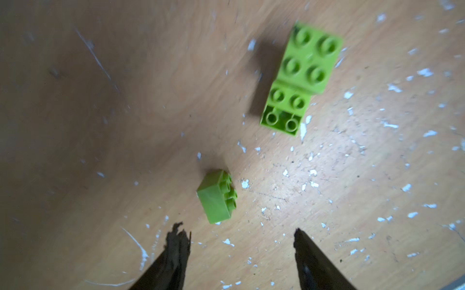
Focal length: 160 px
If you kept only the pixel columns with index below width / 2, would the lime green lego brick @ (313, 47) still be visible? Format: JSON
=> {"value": "no"}
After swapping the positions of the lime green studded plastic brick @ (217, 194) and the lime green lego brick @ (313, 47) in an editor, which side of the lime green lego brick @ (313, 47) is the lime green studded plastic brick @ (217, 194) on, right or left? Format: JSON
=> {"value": "right"}
